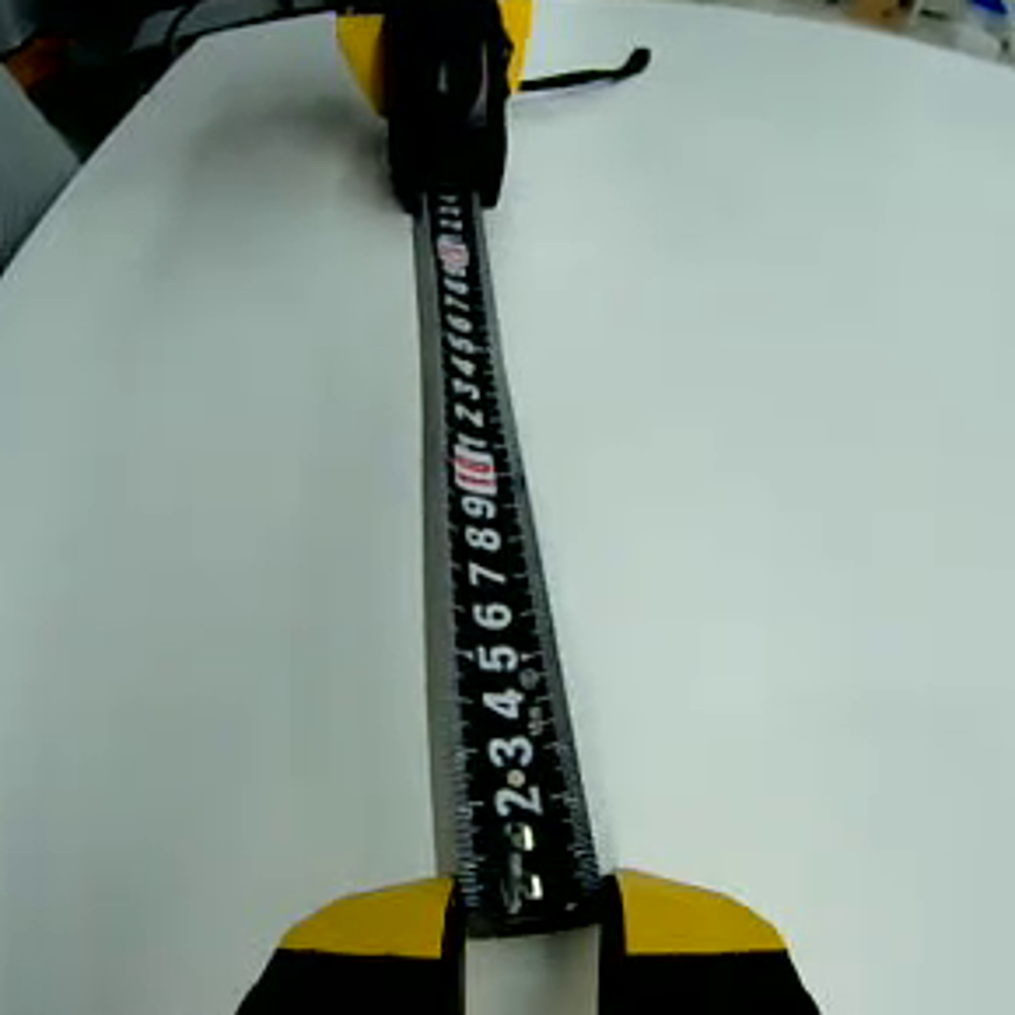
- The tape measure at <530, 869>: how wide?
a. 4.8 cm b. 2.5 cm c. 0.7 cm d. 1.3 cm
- b
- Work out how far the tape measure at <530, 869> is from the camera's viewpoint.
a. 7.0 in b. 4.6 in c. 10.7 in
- b
